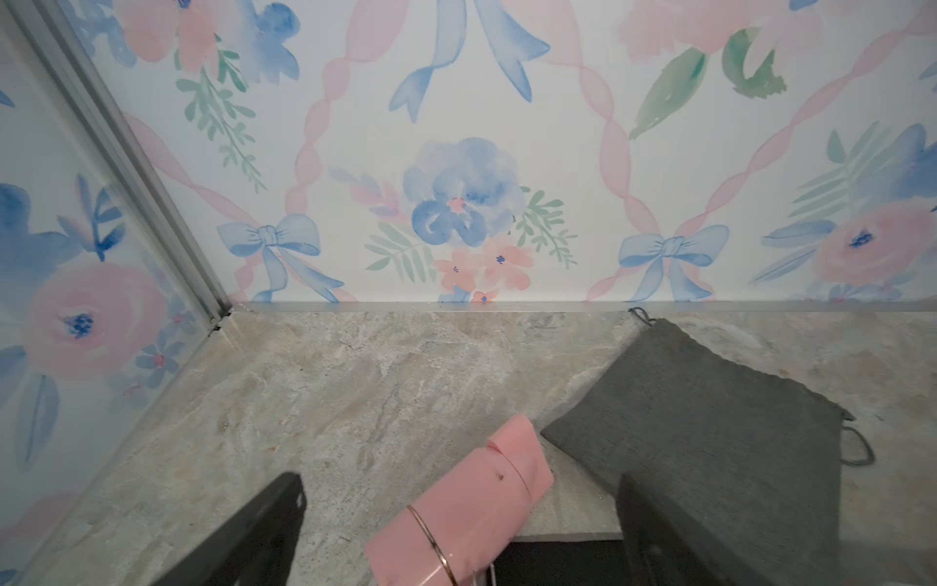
**Question:** The coarse woven grey pouch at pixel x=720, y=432, left or right of the fingertips, and how much? Use mm. Roughly is fine. Answer in JSON. Positive means right.
**Answer:** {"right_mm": 260}

**Question:** The coarse woven grey pouch — how far ahead of the fingertips along the approach axis? Use mm. Roughly is fine. Answer in JSON.
**Answer:** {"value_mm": 173}

